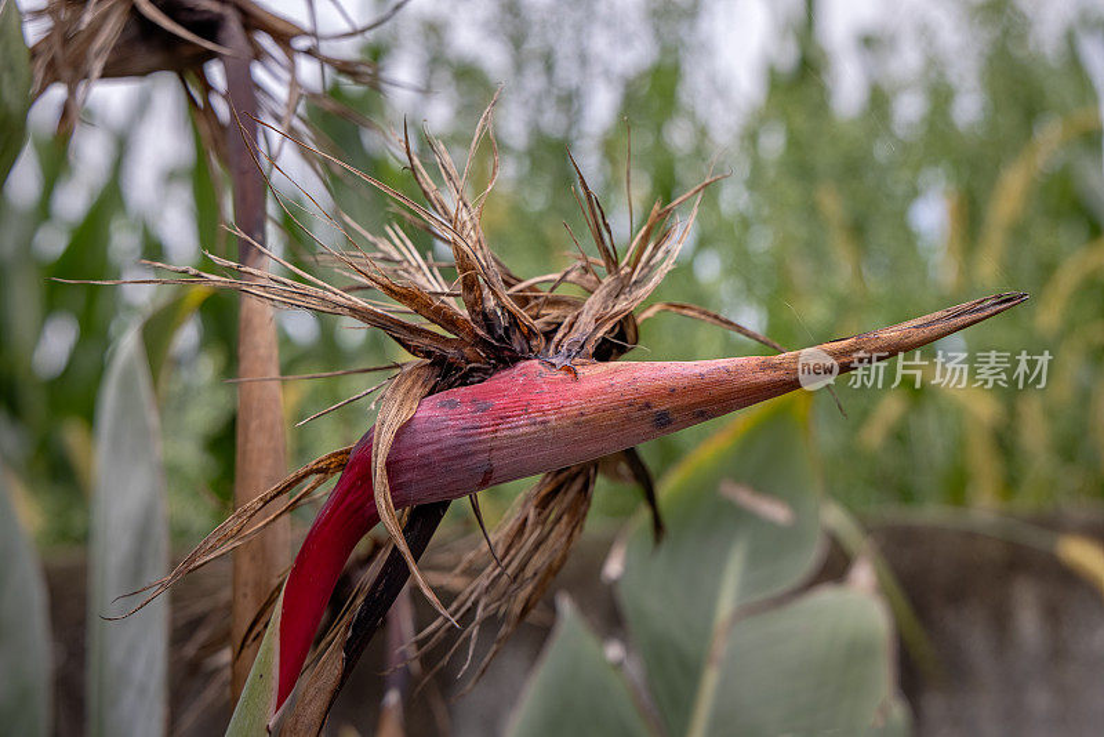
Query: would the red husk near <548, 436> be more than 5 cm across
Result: No
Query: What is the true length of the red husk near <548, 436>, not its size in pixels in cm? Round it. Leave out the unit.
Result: 18
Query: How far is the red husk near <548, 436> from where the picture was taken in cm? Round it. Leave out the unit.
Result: 28
